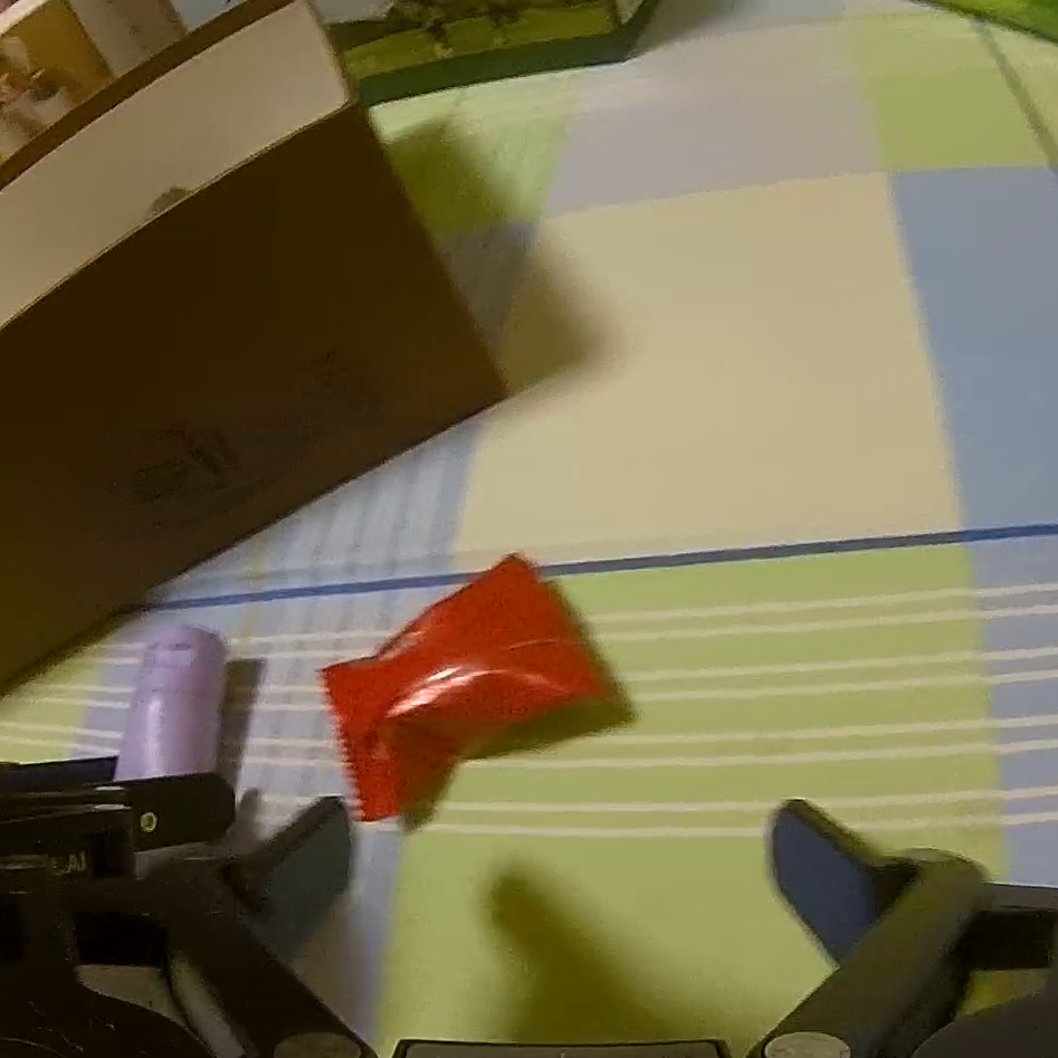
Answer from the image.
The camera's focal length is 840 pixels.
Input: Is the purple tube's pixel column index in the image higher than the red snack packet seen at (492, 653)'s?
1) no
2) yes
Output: 1) no
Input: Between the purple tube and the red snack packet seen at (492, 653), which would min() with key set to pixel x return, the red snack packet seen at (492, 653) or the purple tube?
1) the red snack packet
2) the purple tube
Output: 2) the purple tube
